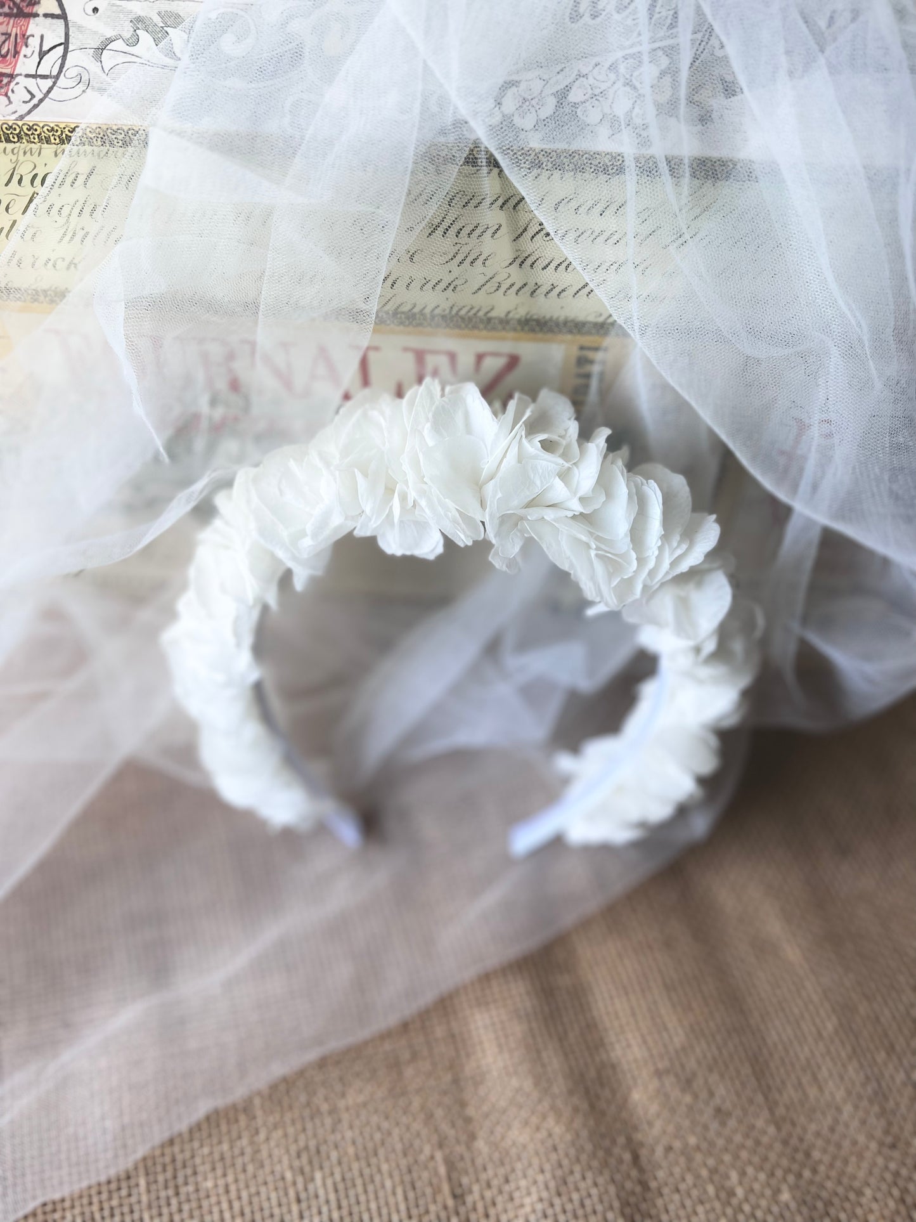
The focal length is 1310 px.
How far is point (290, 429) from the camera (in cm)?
44.7
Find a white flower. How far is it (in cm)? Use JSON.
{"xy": [537, 472], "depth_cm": 36.0}
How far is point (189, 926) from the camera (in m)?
0.503
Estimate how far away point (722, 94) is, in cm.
36.1
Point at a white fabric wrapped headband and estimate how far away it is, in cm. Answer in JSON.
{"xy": [475, 502], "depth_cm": 35.9}
